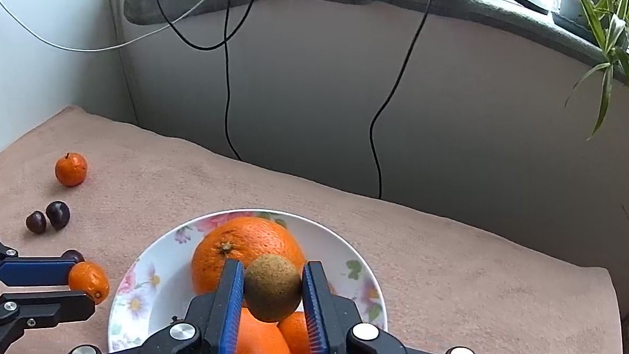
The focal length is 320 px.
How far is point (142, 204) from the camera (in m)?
0.307
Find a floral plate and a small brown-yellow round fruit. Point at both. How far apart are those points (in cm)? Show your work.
Floral plate: at (154, 291), depth ≈ 21.3 cm
Small brown-yellow round fruit: at (271, 279), depth ≈ 11.9 cm
Offset across the image ≈ 9.2 cm
Depth offset = 21.3 - 11.9 = 9.4 cm
Distance = √(offset across the image² + depth offset²) = √(9.2² + 9.4²) = 13.2 cm
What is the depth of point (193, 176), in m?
0.335
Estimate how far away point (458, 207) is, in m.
0.403
